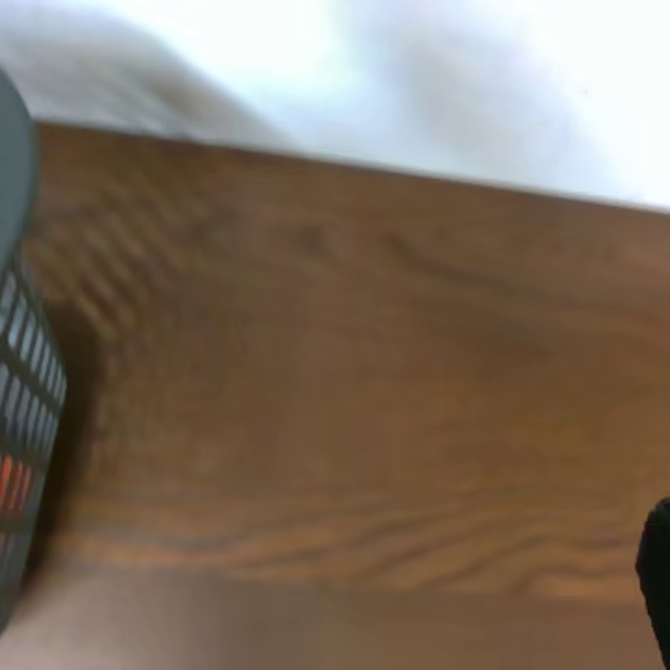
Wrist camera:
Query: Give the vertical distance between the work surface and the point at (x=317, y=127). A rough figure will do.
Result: Its height is 4 cm.
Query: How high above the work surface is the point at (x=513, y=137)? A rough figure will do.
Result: Its height is 7 cm.
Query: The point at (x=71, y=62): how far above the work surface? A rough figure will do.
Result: It's 7 cm up.
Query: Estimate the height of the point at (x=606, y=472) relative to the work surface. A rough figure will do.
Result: It's 0 cm up.
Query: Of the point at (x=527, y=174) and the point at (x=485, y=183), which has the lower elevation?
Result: It's the point at (x=485, y=183).
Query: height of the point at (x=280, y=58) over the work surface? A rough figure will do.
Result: Its height is 11 cm.
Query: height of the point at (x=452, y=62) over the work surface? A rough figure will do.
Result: Its height is 14 cm.
